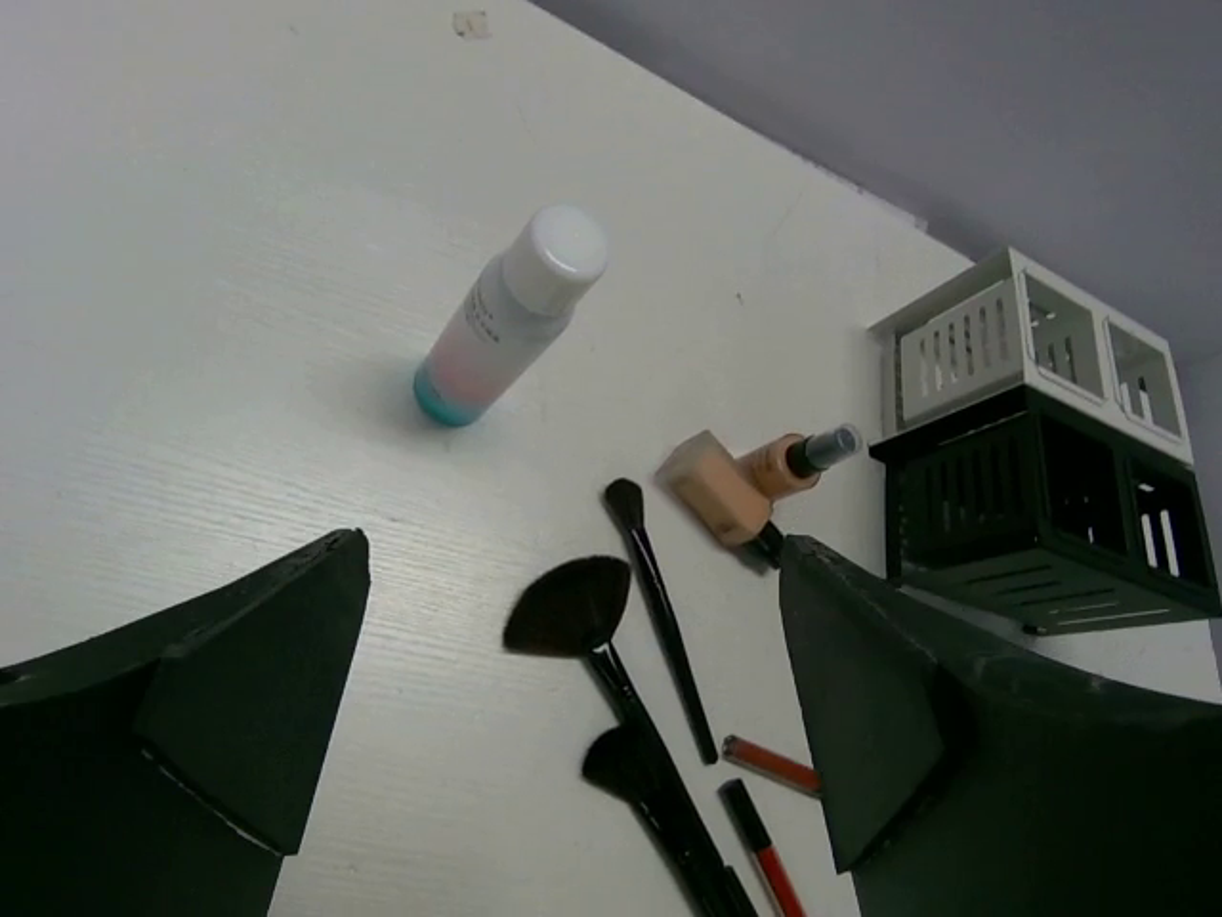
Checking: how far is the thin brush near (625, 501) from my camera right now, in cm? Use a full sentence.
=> Looking through the camera, the thin brush near (625, 501) is about 44.5 cm away.
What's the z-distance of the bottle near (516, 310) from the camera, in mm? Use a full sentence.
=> From where the picture was taken, the bottle near (516, 310) is about 310 mm away.
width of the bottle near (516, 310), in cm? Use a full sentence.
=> The width across the bottle near (516, 310) works out to 4.0 cm.
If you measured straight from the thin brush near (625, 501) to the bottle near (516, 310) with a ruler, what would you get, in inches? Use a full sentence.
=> A straight line from the thin brush near (625, 501) to the bottle near (516, 310) would be 6.6 in long.
